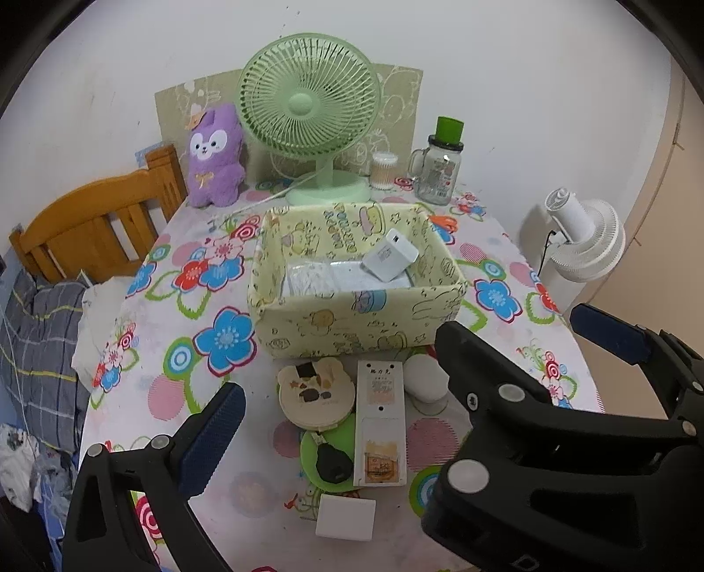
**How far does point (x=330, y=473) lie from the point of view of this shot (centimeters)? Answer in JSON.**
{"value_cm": 20.2}

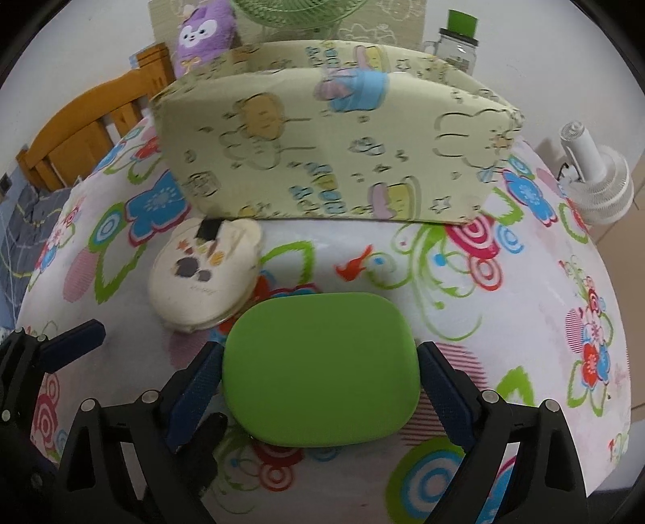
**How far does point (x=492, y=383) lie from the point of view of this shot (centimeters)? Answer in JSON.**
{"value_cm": 10.6}

